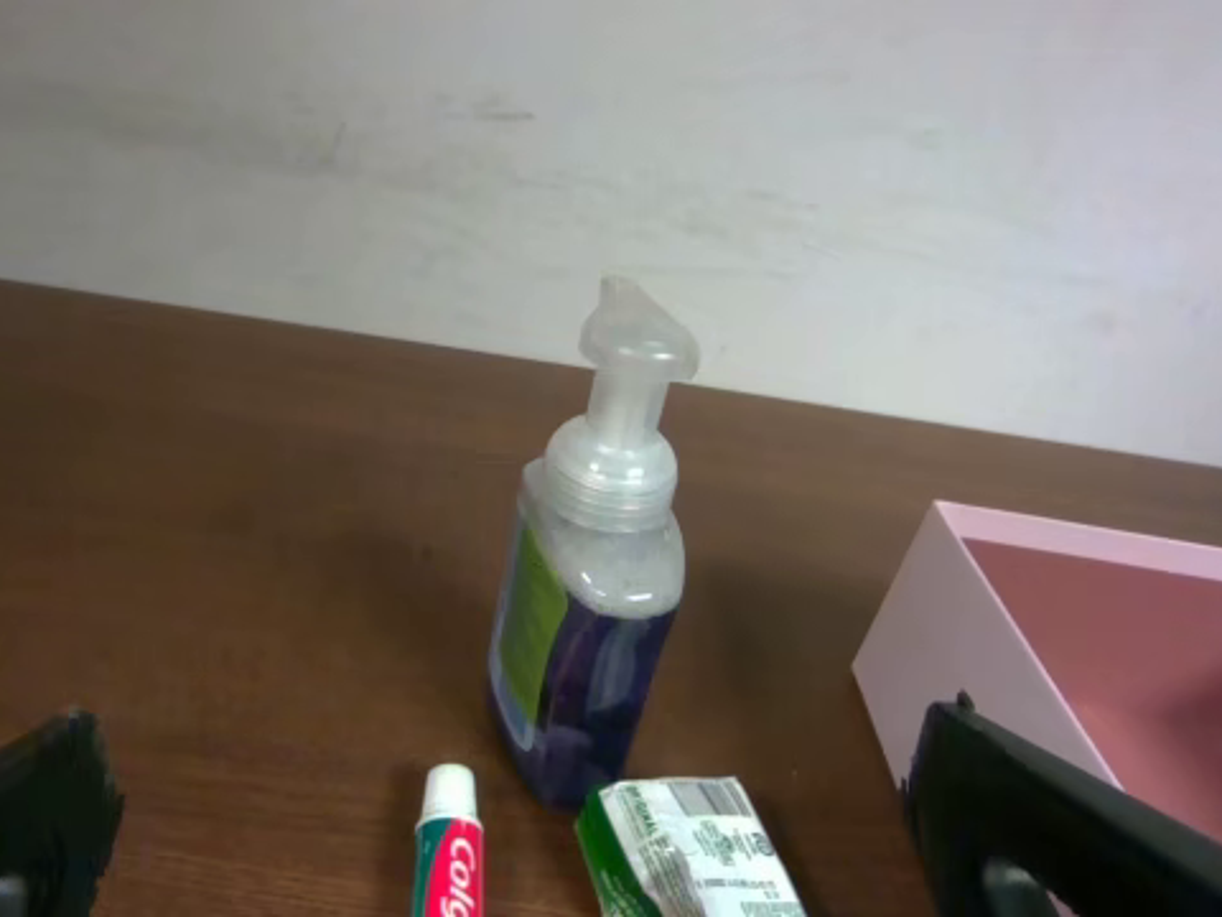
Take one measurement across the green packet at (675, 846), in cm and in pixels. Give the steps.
Actual size ~ 5.8 cm
Edges: (581, 846), (772, 846)
Size in pixels = 772 - 581 = 191 px
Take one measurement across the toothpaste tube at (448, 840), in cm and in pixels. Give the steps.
Actual size ~ 2.0 cm
Edges: (416, 840), (482, 840)
Size in pixels = 482 - 416 = 66 px
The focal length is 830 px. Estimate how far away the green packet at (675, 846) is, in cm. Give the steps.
Depth = focal length * actual size / size in pixels = 830 * 5.8 / 191 = 25.2 cm
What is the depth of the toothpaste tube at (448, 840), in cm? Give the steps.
Depth = focal length * actual size / size in pixels = 830 * 2.0 / 66 = 25.2 cm
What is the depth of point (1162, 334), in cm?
59.7
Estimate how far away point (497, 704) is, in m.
0.308
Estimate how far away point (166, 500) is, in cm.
41.3
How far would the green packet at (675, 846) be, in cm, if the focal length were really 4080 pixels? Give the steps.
Depth = focal length * actual size / size in pixels = 4080 * 5.8 / 191 = 123.9 cm
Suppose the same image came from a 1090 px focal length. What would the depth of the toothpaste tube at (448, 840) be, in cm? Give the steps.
Depth = focal length * actual size / size in pixels = 1090 * 2.0 / 66 = 33.0 cm
